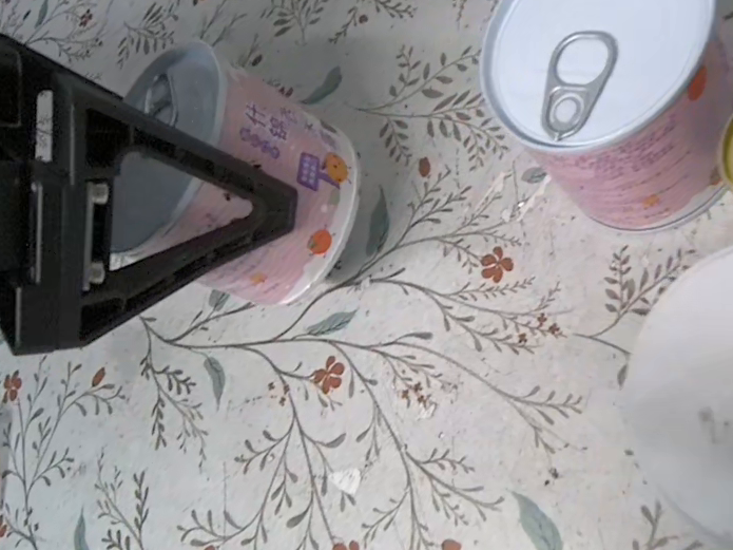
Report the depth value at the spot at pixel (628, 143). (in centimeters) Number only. 19.0
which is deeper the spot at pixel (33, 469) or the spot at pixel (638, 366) spot at pixel (33, 469)
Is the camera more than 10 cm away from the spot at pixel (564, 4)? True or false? True
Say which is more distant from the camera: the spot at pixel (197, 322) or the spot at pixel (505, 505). spot at pixel (197, 322)
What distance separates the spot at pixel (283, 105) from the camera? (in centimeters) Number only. 26.6
